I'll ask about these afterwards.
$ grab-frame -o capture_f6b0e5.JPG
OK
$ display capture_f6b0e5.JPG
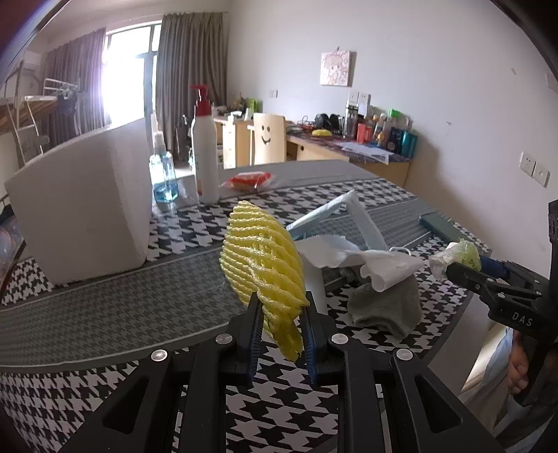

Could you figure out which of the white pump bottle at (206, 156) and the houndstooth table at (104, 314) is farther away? I'd go with the white pump bottle.
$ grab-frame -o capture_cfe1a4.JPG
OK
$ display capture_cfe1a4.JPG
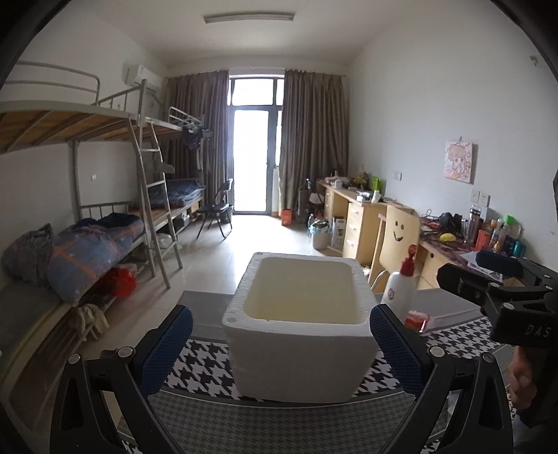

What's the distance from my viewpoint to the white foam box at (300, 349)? 19.5 centimetres.
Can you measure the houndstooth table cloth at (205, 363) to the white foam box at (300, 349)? 20.6 centimetres
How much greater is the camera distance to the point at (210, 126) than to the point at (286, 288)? The point at (210, 126) is 274.4 centimetres farther back.
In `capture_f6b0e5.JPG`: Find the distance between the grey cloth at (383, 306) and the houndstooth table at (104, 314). Approximately 27.2 centimetres.
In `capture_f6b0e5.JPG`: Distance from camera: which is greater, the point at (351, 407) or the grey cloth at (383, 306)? I think the grey cloth at (383, 306).
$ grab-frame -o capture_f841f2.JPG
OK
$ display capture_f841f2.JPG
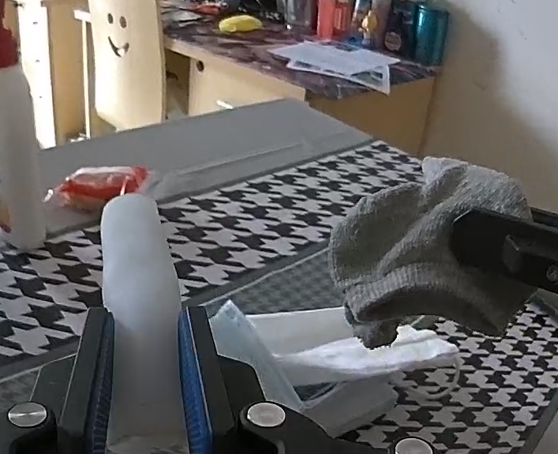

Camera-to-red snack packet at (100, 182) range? The red snack packet at (100, 182) sits about 40.3 centimetres away.
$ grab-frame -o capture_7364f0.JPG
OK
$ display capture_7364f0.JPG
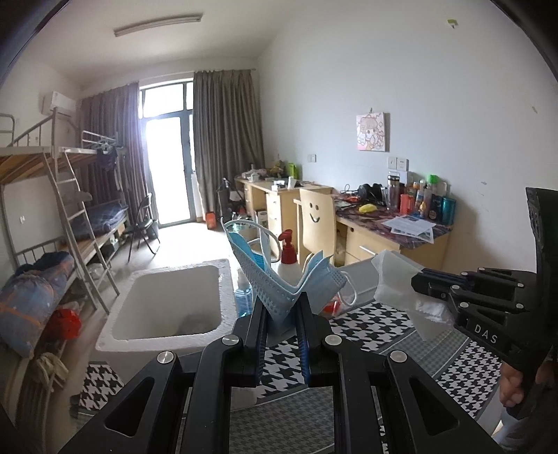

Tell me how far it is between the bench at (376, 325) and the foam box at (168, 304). They're about 39.2 centimetres apart.
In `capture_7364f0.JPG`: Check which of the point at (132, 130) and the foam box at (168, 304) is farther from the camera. The point at (132, 130) is the farther one.
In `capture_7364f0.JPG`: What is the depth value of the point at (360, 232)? The camera is 95.9 centimetres from the point at (360, 232).
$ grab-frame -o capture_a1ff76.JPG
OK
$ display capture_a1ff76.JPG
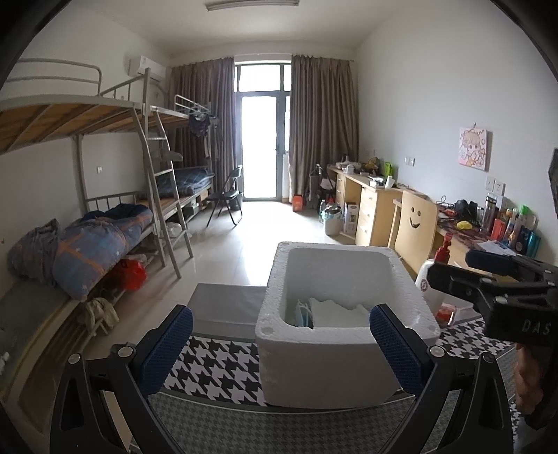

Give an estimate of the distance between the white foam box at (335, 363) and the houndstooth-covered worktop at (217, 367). Roughly 20.1 centimetres.
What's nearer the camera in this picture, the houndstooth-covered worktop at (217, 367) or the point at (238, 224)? The houndstooth-covered worktop at (217, 367) is closer.
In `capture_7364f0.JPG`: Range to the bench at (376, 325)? I'd say 38.0 centimetres.
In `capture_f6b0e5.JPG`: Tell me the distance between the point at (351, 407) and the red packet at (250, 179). About 38.0 centimetres apart.
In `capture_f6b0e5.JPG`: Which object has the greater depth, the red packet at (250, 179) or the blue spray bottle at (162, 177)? The red packet, it's more distant.
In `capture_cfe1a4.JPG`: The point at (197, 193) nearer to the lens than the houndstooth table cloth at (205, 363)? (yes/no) No.
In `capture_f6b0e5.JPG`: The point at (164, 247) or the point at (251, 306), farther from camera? The point at (164, 247), by depth.
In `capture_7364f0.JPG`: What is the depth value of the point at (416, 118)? That's 95.6 centimetres.
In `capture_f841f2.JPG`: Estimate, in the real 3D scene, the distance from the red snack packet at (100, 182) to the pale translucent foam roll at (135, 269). It comes to 29.5 centimetres.
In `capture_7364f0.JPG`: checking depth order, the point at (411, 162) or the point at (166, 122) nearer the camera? The point at (411, 162) is closer.
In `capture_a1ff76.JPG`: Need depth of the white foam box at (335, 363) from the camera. About 16.6 centimetres.
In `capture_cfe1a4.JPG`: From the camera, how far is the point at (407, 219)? 103.0 centimetres from the camera.
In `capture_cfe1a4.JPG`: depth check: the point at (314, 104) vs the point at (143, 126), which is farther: The point at (314, 104) is farther.
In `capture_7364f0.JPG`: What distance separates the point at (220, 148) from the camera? 323.8 centimetres or so.
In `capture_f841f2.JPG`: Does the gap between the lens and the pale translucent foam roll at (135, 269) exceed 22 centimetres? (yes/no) No.
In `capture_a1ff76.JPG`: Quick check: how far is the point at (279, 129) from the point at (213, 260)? My estimate is 256.5 centimetres.
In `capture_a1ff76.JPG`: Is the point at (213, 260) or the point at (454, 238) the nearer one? The point at (454, 238) is closer to the camera.
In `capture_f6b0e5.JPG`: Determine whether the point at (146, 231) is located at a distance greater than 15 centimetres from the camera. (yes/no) Yes.
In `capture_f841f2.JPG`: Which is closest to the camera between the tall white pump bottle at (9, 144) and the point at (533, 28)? The tall white pump bottle at (9, 144).
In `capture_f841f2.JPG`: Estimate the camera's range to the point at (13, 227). Maybe 32.8 centimetres.
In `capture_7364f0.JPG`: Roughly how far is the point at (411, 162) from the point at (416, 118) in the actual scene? roughly 30.3 centimetres
